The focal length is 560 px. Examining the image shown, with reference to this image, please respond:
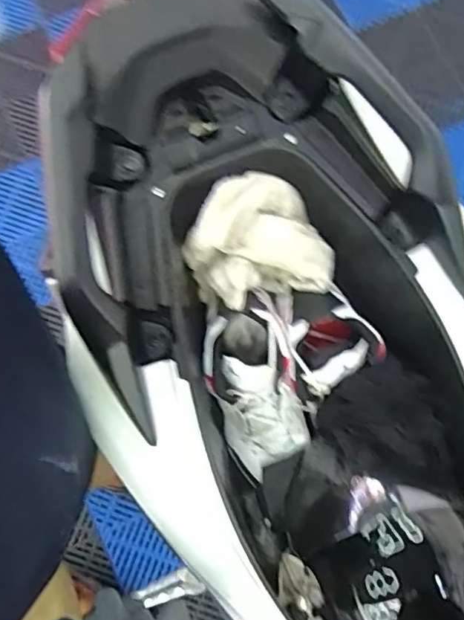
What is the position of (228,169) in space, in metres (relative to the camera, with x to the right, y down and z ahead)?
(-0.004, -0.154, 0.665)

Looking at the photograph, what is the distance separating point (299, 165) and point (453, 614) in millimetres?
542

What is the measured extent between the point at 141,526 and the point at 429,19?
156.4cm

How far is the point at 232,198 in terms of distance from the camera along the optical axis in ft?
2.158

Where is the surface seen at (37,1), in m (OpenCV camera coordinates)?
(-0.573, -0.893, 1.837)

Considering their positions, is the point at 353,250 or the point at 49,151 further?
the point at 353,250

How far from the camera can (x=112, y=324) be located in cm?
55.4

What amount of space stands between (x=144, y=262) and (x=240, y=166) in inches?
6.29

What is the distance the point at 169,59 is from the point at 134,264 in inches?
8.95

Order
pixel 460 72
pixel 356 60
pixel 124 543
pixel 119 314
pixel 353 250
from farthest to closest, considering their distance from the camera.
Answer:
pixel 460 72 → pixel 124 543 → pixel 353 250 → pixel 356 60 → pixel 119 314

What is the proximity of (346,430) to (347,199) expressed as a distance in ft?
0.849

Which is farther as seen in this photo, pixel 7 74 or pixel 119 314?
pixel 7 74

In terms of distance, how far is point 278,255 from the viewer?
2.156 feet

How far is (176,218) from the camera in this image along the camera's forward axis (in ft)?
2.188

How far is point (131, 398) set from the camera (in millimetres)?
573

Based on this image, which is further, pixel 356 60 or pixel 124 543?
pixel 124 543

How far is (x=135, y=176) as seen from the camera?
2.142 ft

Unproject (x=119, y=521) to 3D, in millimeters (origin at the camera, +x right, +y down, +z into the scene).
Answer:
(-269, 506, 1293)

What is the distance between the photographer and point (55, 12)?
179.6 cm

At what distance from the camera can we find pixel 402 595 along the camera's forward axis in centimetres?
59.7

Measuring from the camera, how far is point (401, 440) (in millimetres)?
628

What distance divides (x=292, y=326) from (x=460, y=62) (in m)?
1.338

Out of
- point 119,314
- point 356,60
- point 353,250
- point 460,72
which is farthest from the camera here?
point 460,72
